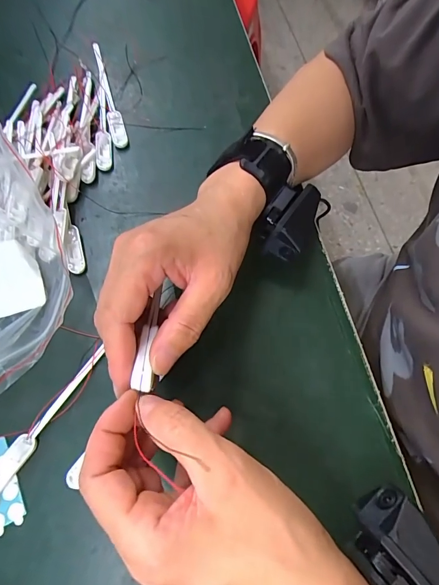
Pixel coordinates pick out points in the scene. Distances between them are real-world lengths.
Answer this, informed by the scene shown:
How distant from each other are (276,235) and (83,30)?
36.3 cm

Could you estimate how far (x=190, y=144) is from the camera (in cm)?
36.7

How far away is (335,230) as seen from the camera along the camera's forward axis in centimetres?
116.9

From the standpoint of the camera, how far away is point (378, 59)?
0.28 m

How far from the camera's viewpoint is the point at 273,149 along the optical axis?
265 millimetres

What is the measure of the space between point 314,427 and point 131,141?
311 mm

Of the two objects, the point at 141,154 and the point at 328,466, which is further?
the point at 141,154

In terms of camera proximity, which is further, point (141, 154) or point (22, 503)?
point (141, 154)

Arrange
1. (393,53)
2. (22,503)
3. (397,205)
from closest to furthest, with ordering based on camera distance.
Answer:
(22,503) < (393,53) < (397,205)

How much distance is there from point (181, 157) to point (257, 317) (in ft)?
0.60

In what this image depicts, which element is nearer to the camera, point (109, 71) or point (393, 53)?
point (393, 53)

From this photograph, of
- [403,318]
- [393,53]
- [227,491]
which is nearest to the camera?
[227,491]

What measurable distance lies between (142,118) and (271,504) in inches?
14.16

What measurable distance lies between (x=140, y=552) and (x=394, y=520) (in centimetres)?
12.5

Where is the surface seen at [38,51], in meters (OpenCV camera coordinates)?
(-0.204, -0.272, 0.411)

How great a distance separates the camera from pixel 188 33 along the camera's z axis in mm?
423

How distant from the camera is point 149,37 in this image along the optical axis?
420 mm

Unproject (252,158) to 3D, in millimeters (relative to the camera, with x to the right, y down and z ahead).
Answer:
(23, -94, 256)

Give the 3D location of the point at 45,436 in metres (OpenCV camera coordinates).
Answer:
(-0.125, 0.103, 0.262)

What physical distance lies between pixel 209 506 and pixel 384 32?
1.123 feet

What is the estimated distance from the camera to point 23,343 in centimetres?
25.7

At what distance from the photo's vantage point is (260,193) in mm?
255

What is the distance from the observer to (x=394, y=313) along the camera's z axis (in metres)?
0.33
